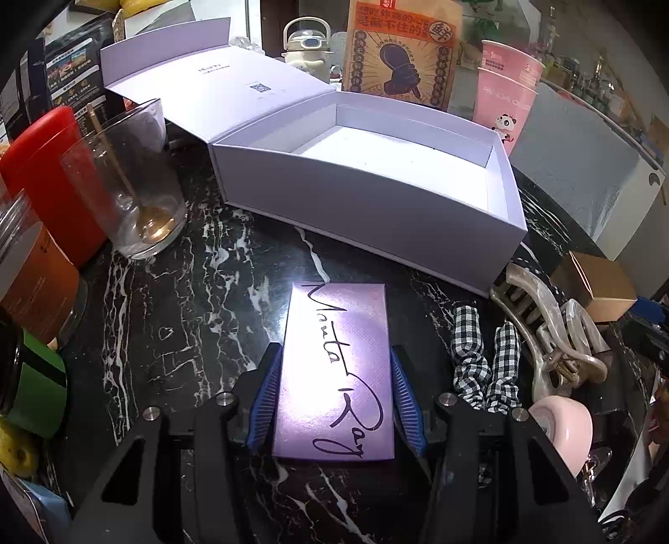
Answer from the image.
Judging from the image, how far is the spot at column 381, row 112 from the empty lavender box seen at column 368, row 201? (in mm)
222 mm
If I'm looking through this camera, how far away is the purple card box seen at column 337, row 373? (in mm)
104 mm
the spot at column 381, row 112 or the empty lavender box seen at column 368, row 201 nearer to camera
The empty lavender box seen at column 368, row 201
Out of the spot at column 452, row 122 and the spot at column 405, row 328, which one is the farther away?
The spot at column 452, row 122
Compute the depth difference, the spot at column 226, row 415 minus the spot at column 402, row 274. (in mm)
-91 mm
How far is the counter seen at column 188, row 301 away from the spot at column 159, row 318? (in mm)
23 mm
